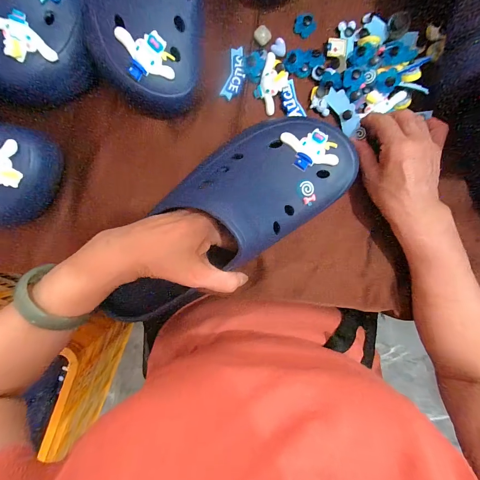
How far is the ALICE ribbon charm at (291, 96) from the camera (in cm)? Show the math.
Edges: (289, 79), (303, 116)
True size ~ 4.7 cm
Size in pixels = sqrt((303 - 289)**2 + (116 - 79)**2) = 40 px
Focal length ~ 270 px
Distance = focal length * true size / size in pixels = 270 * 4.7 / 40 = 31.7 cm
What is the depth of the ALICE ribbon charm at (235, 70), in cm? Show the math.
Edges: (242, 46), (228, 100)
True size ~ 6.6 cm
Size in pixels = sqrt((242 - 228)**2 + (100 - 46)**2) = 56 px
Distance = focal length * true size / size in pixels = 270 * 6.6 / 56 = 31.8 cm
